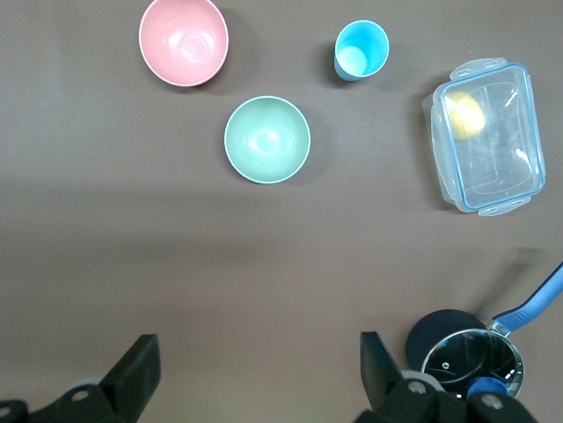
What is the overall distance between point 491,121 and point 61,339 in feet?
2.817

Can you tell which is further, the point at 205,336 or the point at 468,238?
the point at 205,336

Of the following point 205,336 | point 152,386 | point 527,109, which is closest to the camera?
point 152,386

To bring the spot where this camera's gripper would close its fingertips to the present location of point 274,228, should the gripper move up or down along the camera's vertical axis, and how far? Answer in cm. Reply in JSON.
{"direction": "up", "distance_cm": 3.2}

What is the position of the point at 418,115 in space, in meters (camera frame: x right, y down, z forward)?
(0.227, -0.165, 0.571)

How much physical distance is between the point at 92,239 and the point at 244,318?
314mm

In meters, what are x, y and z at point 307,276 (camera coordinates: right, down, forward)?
(0.043, 0.115, 0.622)

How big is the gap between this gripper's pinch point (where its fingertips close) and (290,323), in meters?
0.498

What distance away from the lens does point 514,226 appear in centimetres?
60.0

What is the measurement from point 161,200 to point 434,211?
48.2cm

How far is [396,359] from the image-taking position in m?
0.649

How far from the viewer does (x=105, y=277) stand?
24.75 inches

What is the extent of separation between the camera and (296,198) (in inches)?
23.59

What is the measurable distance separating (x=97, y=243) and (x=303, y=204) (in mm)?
382

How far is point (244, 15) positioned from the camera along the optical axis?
54.9cm

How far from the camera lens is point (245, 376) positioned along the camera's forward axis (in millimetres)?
659

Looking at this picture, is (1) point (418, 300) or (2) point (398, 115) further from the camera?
(1) point (418, 300)

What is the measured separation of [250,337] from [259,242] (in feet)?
0.608

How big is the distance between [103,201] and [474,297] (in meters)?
0.698

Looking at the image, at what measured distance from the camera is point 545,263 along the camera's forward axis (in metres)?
0.611

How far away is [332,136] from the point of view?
1.905ft

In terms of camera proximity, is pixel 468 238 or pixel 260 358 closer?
pixel 468 238

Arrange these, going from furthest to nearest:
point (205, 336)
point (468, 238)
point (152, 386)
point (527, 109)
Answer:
point (205, 336)
point (468, 238)
point (527, 109)
point (152, 386)

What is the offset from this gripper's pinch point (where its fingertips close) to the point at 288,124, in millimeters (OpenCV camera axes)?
(20, -205, 398)

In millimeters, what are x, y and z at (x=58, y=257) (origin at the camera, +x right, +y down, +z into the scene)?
(-416, 83, 624)

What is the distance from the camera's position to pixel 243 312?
2.087 feet

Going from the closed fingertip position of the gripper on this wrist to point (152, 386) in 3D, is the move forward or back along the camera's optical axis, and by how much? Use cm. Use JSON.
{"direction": "back", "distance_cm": 2.2}
